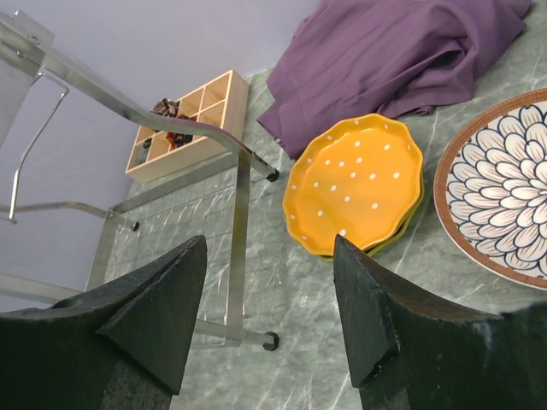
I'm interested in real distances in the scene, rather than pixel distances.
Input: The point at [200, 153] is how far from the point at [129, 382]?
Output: They're about 631 millimetres apart.
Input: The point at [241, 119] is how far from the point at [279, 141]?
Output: They're about 137 millimetres apart.
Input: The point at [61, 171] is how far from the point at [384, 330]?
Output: They're about 877 millimetres apart.
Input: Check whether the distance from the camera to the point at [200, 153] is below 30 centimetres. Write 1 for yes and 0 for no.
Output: 0
